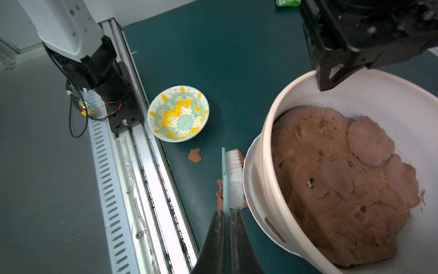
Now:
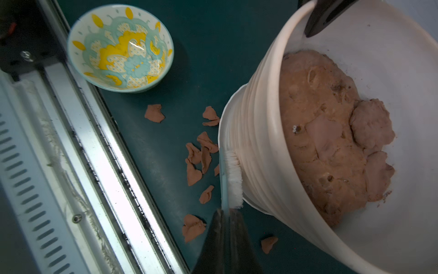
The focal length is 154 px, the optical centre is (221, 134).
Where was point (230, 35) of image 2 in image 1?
[254, 91]
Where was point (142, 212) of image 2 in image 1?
[182, 237]
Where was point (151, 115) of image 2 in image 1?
[192, 157]
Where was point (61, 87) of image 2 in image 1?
[139, 139]
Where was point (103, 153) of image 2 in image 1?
[159, 186]
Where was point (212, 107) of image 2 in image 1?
[238, 149]
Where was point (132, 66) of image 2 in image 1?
[182, 122]
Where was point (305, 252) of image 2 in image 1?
out of view
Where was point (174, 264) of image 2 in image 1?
out of view
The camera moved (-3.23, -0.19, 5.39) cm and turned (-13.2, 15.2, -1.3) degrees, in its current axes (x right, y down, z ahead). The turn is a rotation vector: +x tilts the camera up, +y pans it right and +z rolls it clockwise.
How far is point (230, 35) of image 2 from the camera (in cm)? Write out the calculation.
Match in image 1: (254, 91)
Lens distortion: small, but non-square pixels can throw off triangulation
Depth: about 31.6 cm
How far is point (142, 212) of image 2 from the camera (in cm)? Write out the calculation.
Match in image 1: (182, 237)
Lens distortion: small, but non-square pixels can throw off triangulation
Depth: about 22.6 cm
